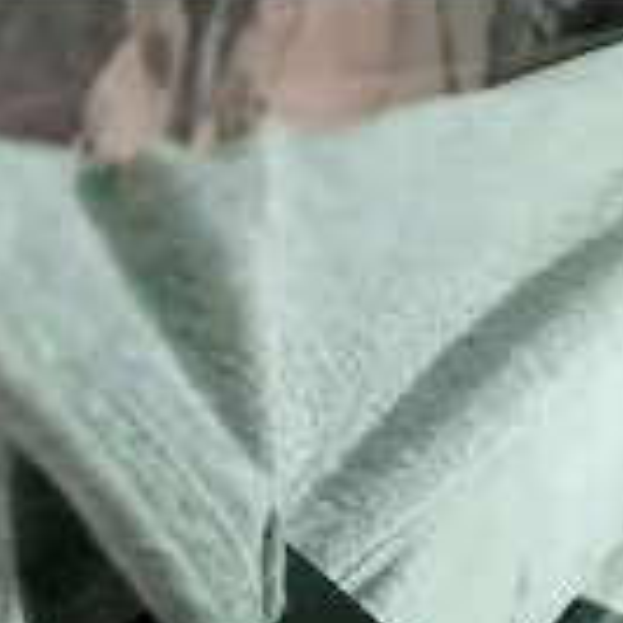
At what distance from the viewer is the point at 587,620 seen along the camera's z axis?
684 mm

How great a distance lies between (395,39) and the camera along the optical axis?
347 mm

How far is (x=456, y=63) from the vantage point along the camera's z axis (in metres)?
0.380

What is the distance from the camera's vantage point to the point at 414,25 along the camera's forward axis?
354mm

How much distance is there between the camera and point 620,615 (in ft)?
2.517

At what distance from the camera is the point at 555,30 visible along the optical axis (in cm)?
43.7
